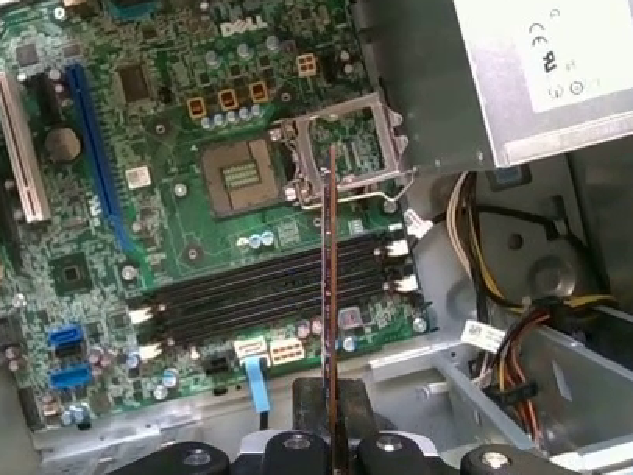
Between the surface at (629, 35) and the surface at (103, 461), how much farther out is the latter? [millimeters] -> Around 125 mm
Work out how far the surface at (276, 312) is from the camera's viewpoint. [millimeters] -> Around 357 mm
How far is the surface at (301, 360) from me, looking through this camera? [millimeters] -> Around 361 mm
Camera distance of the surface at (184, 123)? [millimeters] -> Around 350 mm
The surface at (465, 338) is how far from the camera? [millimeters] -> Around 349 mm
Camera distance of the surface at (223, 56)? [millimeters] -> Around 349 mm
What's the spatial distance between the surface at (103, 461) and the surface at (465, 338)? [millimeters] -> Around 214 mm
